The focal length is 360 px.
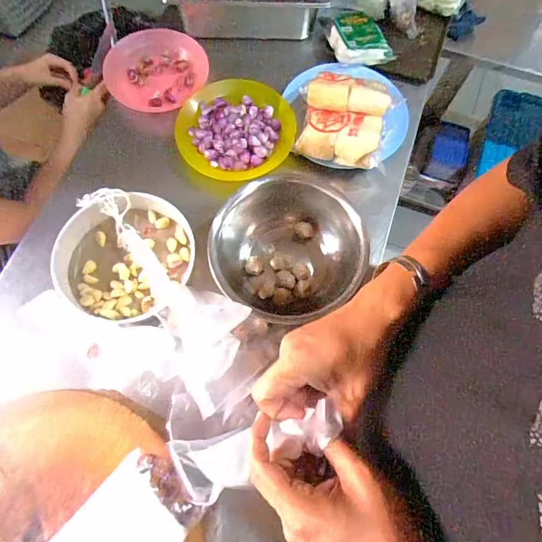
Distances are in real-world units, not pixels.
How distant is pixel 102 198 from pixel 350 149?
42.6 cm

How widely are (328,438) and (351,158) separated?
1.601 feet

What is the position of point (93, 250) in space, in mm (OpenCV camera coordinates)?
(-304, -35, 621)

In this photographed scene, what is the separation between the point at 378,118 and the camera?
2.082 feet

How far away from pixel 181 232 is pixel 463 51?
819 mm

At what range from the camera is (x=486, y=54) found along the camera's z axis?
894mm

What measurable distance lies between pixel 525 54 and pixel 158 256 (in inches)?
39.69

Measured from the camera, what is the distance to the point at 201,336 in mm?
512

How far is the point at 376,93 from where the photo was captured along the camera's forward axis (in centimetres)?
62.8

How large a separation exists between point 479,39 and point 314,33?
0.42 metres

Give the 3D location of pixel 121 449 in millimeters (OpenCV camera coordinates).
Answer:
(-187, 224, 453)

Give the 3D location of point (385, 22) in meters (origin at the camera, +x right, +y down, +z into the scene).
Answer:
(0.232, -0.501, 0.732)

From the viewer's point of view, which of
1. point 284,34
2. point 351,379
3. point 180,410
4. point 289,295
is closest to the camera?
point 351,379

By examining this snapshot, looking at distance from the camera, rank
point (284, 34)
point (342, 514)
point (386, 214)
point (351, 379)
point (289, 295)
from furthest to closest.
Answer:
1. point (284, 34)
2. point (386, 214)
3. point (289, 295)
4. point (351, 379)
5. point (342, 514)

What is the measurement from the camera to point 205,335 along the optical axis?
50.9 cm

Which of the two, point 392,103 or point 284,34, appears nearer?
point 392,103

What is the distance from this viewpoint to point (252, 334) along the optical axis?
556mm

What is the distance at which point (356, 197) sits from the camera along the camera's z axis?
2.213ft

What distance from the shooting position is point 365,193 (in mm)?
674

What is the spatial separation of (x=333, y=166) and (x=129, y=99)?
41.9 cm

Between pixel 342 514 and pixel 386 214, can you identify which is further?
pixel 386 214

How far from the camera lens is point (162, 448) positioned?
449 millimetres
